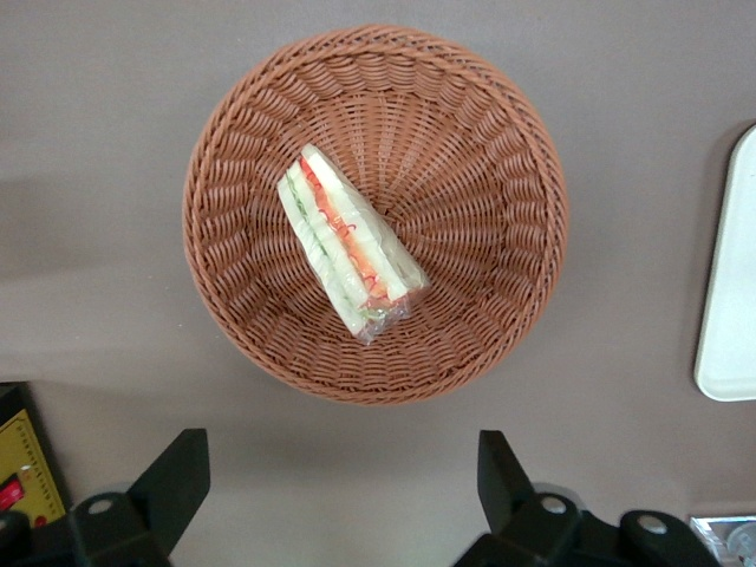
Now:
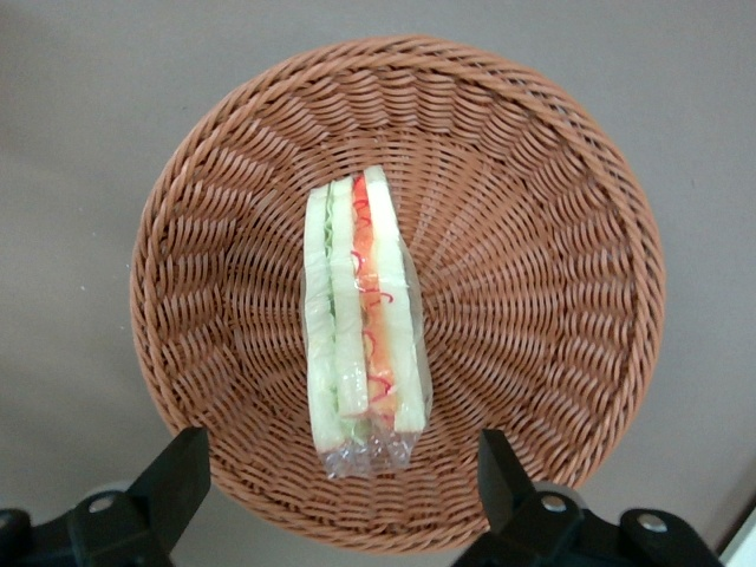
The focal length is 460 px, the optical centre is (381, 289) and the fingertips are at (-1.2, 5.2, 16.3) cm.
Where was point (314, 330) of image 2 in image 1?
[319, 269]
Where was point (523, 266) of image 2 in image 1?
[467, 178]
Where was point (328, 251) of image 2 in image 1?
[305, 217]
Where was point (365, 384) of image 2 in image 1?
[361, 284]
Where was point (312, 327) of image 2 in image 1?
[317, 268]
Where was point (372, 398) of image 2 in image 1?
[369, 290]
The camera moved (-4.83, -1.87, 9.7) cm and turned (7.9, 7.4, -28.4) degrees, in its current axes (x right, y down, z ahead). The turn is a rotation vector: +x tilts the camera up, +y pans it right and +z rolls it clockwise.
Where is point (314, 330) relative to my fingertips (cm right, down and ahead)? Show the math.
Match in image 1: (319, 269)
Lens distortion: small
Without the rotation = (319, 269) rotated by (-7.9, -7.4, 28.4) degrees = (262, 288)
Parallax in x = 262 − 314 = -52 px
Pixels from centre = 262 − 381 = -119 px
Depth = (focal length × move right − pixels from centre × move ahead) / parallax = (460 × (-4.83) − (-119) × 9.7) / (-52) = (-2221.8 − (-1154.3)) / (-52) = -1067.5 / (-52) = 20.5 cm
Right of the camera = (x − centre x) × depth / focal length = (314 − 381) × 20.5 / 460 = -3.0 cm
Down from the camera = (y − centre y) × depth / focal length = (330 − 289) × 20.5 / 460 = 1.8 cm
Offset = (right, down, depth) − fingertips = (-3.0, 1.8, 20.5) − (-1.2, 5.2, 16.3) = (-1.8, -3.4, 4.2) cm
Between the fingers? no
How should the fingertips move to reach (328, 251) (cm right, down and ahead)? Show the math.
Match in image 1: (305, 217)
Lens distortion: small
Without the rotation = (305, 217) rotated by (-7.9, -7.4, 28.4) degrees = (275, 235)
Parallax in x = 275 − 328 = -53 px
Pixels from centre = 275 − 381 = -106 px
Depth = (focal length × move right − pixels from centre × move ahead) / parallax = (460 × (-4.83) − (-106) × 9.7) / (-53) = (-2221.8 − (-1028.2)) / (-53) = -1193.6 / (-53) = 22.5 cm
Right of the camera = (x − centre x) × depth / focal length = (328 − 381) × 22.5 / 460 = -2.6 cm
Down from the camera = (y − centre y) × depth / focal length = (251 − 289) × 22.5 / 460 = -1.9 cm
Offset = (right, down, depth) − fingertips = (-2.6, -1.9, 22.5) − (-1.2, 5.2, 16.3) = (-1.4, -7.1, 6.2) cm
Between the fingers? no
